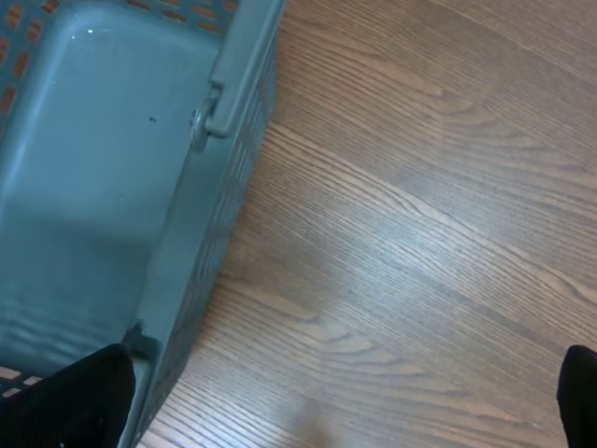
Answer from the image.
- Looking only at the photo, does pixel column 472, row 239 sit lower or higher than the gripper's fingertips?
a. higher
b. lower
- a
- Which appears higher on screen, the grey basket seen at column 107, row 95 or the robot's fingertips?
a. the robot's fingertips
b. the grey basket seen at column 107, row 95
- b
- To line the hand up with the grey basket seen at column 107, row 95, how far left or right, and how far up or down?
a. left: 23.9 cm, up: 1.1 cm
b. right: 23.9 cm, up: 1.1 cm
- a
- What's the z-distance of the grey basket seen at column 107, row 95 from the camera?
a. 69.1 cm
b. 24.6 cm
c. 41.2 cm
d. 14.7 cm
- c
